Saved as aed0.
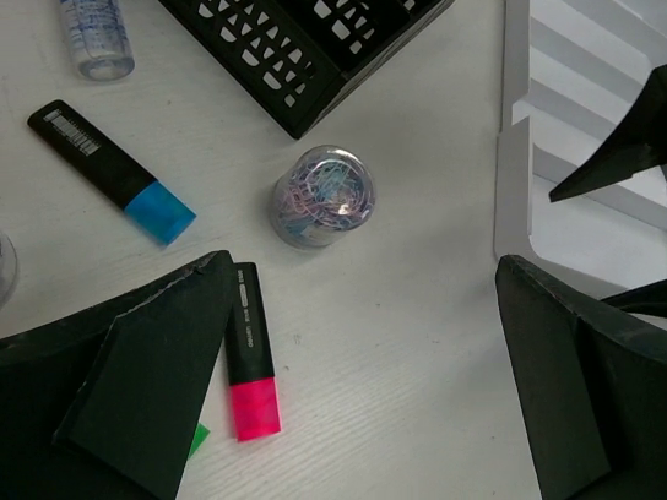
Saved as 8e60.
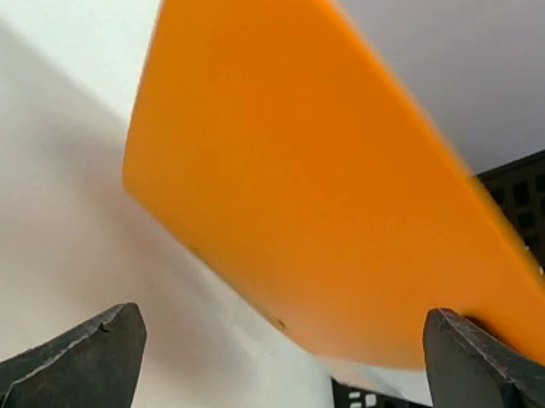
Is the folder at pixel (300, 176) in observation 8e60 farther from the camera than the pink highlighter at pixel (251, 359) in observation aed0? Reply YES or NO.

NO.

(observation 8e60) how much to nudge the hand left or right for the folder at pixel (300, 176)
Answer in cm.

Right: 0.4 cm.

